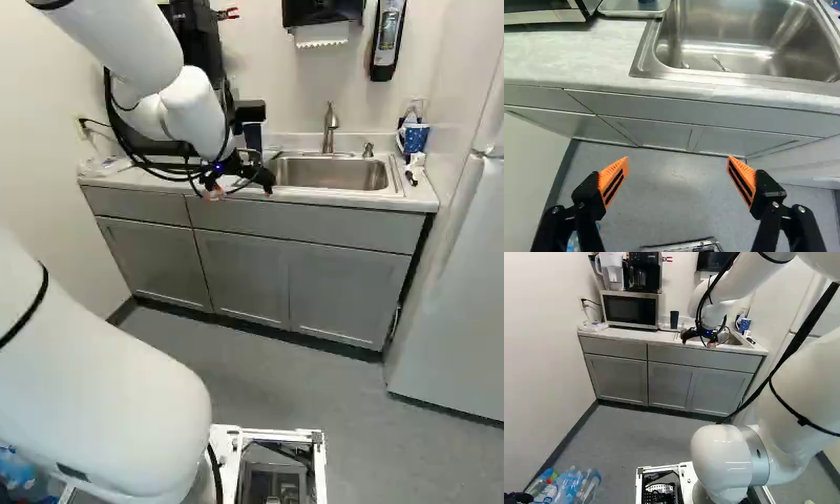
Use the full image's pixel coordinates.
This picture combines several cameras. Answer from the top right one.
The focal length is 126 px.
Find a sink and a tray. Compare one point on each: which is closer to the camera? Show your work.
Sink: pixel (730, 25), depth ≈ 53.7 cm
Tray: pixel (628, 14), depth ≈ 39.8 cm
Comparison: 39.8 < 53.7
Closer to the camera: tray
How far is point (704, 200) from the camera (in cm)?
95.4
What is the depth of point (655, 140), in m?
0.795
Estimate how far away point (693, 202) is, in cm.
94.8
